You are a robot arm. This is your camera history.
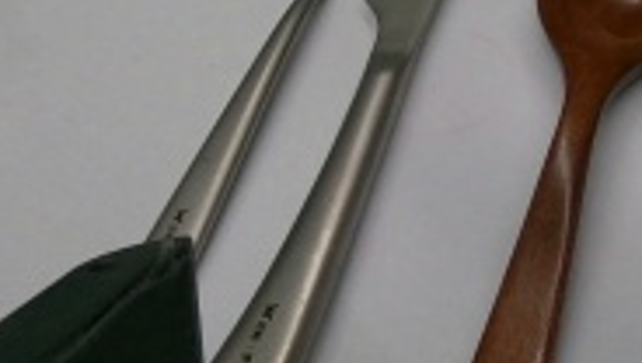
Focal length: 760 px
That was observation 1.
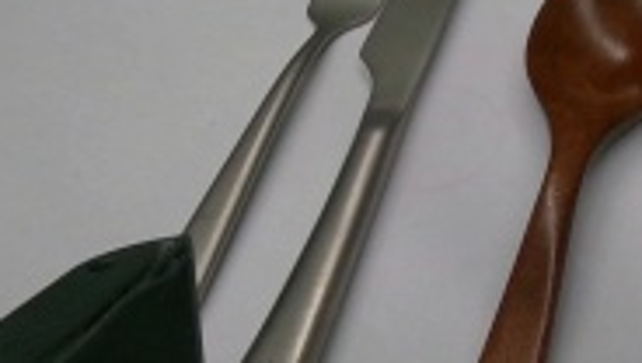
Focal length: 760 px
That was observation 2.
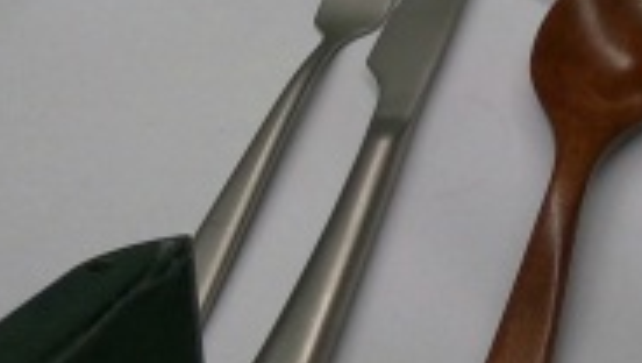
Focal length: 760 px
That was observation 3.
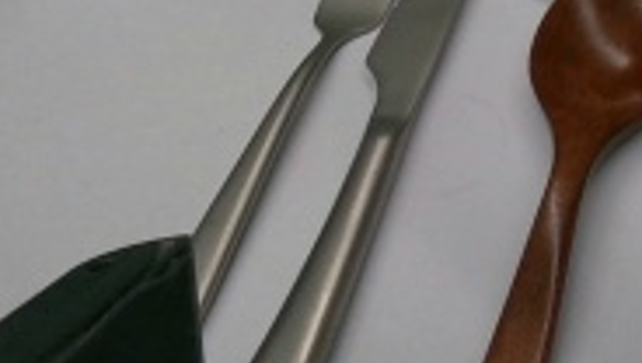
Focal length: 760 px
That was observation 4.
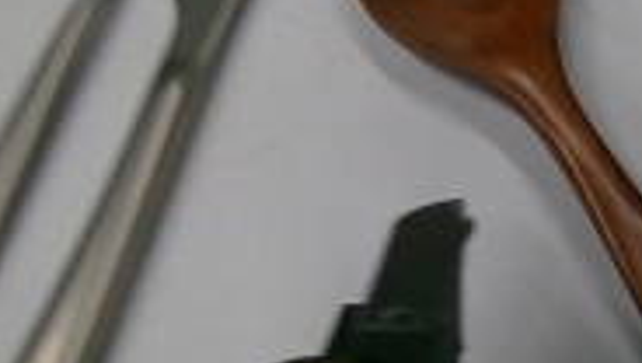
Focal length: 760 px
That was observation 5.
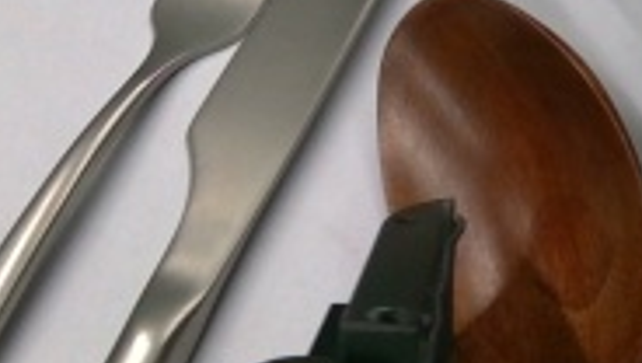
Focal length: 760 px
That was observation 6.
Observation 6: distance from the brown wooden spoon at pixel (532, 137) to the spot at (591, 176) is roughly 9mm
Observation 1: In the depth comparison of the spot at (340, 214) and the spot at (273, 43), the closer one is the spot at (340, 214).
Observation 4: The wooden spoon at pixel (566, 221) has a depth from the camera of 162mm.
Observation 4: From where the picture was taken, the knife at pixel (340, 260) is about 174mm away.
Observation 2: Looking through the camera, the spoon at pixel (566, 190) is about 164mm away.
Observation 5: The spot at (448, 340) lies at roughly 72mm from the camera.
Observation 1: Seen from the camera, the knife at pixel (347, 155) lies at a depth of 174mm.
